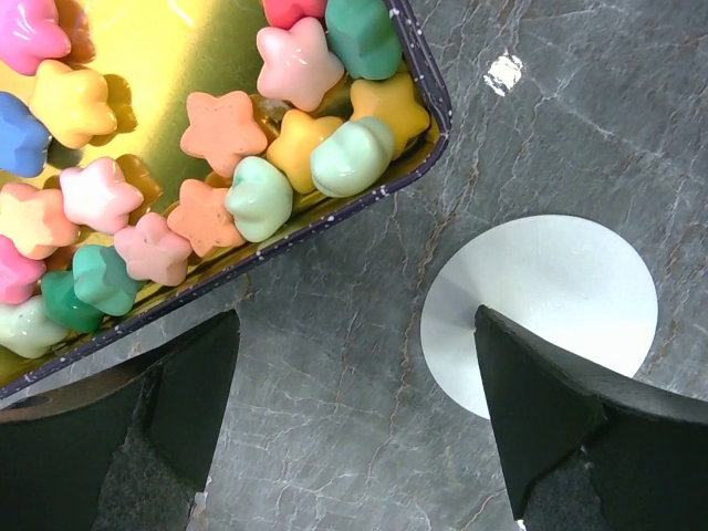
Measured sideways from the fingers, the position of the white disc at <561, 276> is 6.9 cm right.
